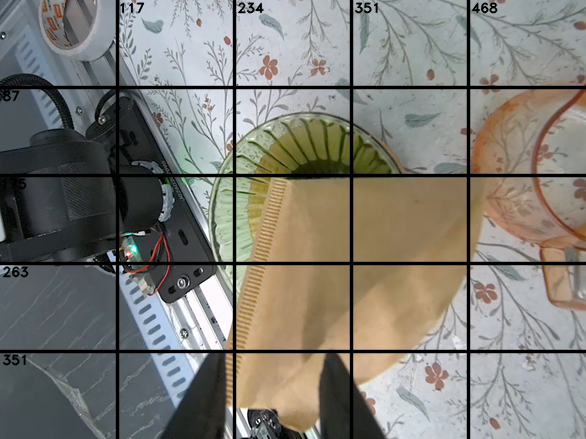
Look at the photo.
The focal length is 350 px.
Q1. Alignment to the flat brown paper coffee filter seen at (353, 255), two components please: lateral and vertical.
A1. 31 millimetres to the right, 2 millimetres up

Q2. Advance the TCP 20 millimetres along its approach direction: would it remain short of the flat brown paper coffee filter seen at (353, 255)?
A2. Yes

